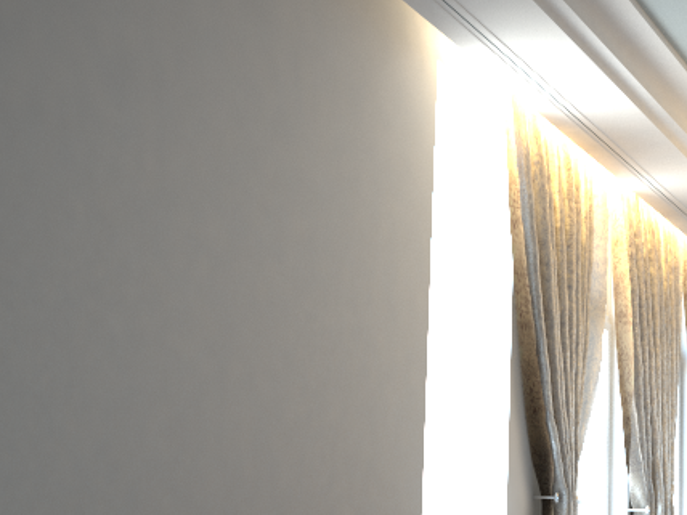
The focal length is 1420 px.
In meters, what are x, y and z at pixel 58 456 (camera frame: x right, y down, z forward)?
(-1.09, 0.76, 5.49)

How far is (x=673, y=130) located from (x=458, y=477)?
2971mm

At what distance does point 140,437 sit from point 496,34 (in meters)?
3.66

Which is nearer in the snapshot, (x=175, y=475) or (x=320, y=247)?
(x=175, y=475)

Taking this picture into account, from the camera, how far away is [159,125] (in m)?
6.21

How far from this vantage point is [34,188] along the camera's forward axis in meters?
5.46

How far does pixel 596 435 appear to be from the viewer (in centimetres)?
1229

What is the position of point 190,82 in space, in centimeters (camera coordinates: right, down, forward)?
(-68, -78, 644)

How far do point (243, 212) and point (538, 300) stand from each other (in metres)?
3.61

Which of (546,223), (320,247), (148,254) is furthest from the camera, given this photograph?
(546,223)

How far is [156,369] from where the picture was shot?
6.08m

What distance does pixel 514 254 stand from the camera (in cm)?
983

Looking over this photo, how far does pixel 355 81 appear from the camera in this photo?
7.89m

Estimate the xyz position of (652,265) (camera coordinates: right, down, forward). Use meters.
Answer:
(2.73, 0.07, 12.49)

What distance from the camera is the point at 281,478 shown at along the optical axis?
22.8ft

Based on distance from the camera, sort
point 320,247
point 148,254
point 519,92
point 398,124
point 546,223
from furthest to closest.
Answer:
point 546,223 > point 519,92 > point 398,124 > point 320,247 > point 148,254

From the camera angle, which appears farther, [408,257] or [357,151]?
[408,257]

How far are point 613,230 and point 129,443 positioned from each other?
270 inches

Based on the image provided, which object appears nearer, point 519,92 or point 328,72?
point 328,72

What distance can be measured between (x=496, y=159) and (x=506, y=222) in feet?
1.54

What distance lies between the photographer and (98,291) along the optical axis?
227 inches

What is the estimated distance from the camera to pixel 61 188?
221 inches

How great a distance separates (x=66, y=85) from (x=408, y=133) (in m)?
3.16
